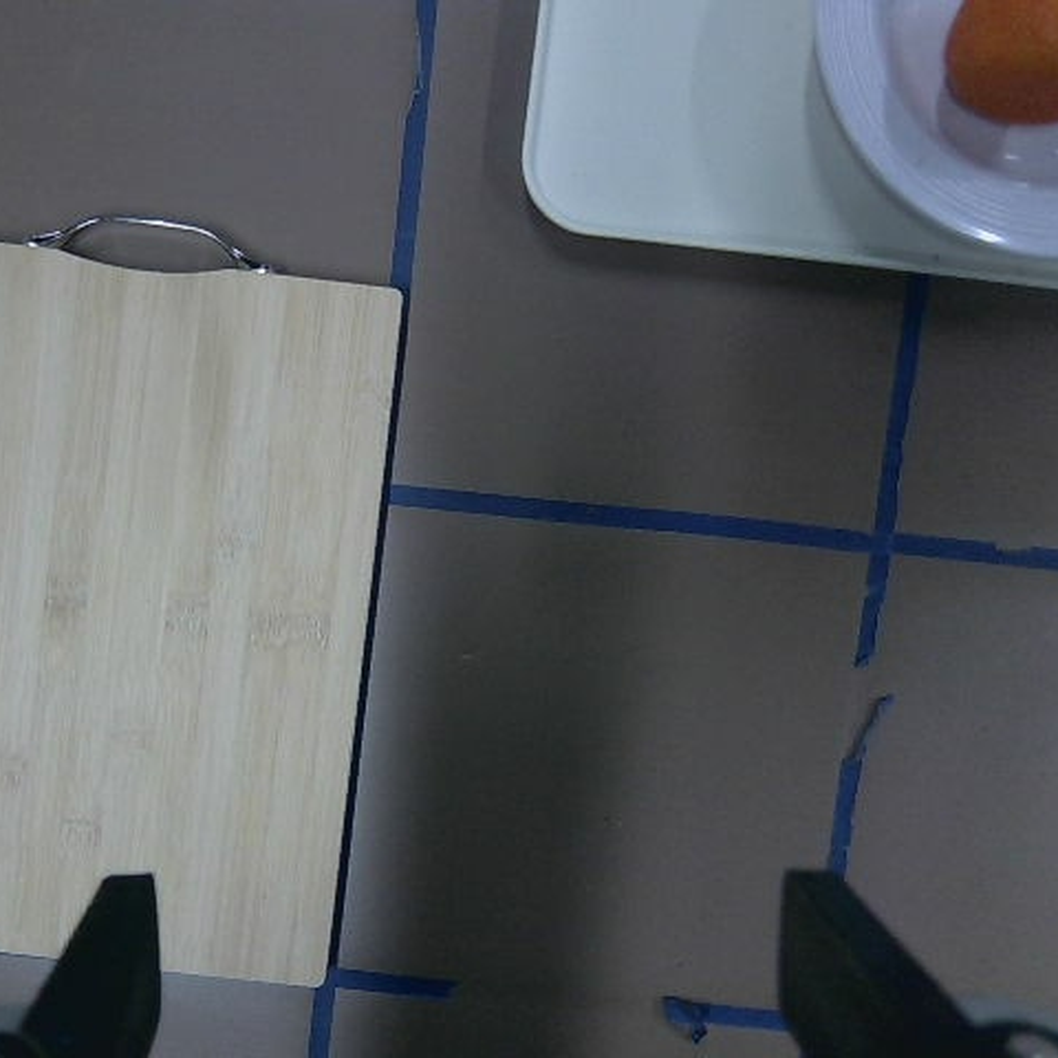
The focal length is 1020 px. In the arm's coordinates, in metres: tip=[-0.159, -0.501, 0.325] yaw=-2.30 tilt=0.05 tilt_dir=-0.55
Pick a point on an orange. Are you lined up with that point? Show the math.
Orange: pixel (1015, 49)
Going straight down, the gripper lands at: (413, 613)
Error right in the picture ≈ 0.250 m
Error up in the picture ≈ 0.238 m
Picture right, in the arm's axes = (cos(yaw), sin(yaw)) = (cos(-2.30), sin(-2.30)) = (-0.666, -0.746)
Picture up, in the arm's axes = (-sin(yaw), cos(yaw)) = (0.746, -0.666)
Move = error right × picture right + error up × picture up = 0.250 × (-0.666, -0.746) + 0.238 × (0.746, -0.666) = (0.011, -0.345) m
Goal = tip + move = (-0.159, -0.501) + (0.011, -0.345) = (-0.148, -0.846) m
Distance to move = √(0.011² + (-0.345)²) = 0.345 m
Lined up (within 0.02 m)? 0.345 ≥ 0.02, so no
